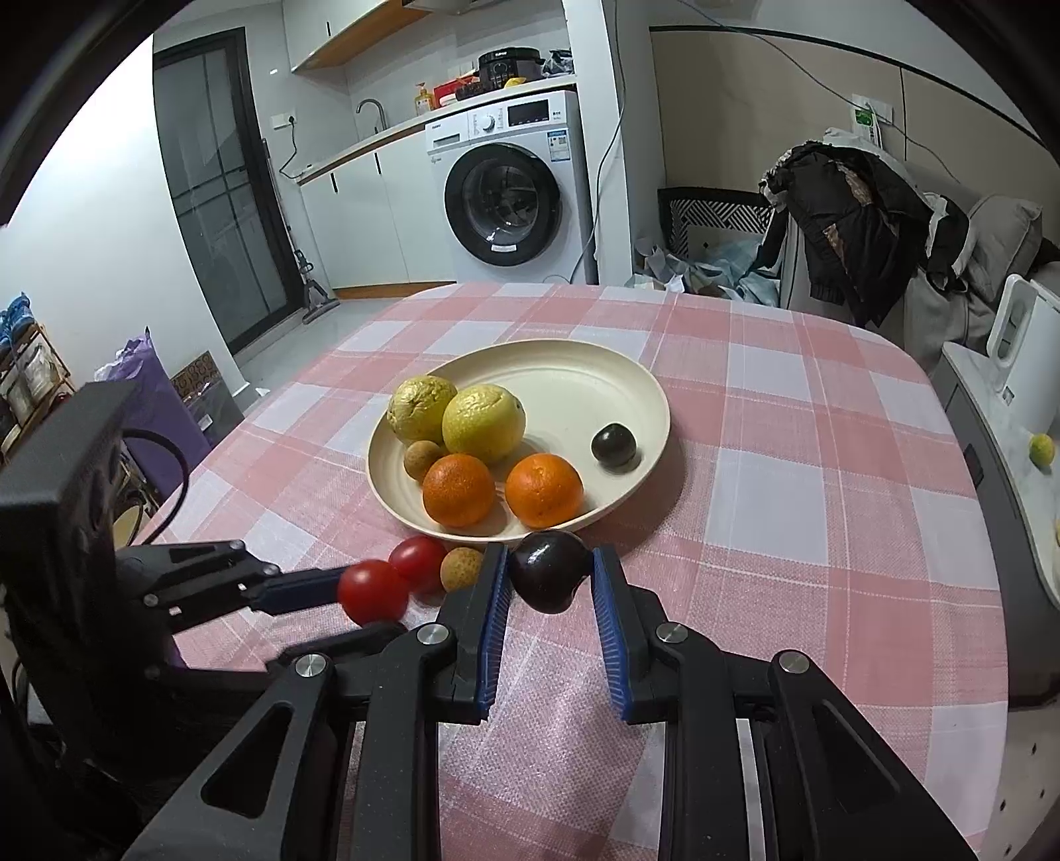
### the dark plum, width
2.2 cm

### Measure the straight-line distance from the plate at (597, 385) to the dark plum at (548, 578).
20.9 cm

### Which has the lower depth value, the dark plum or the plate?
the dark plum

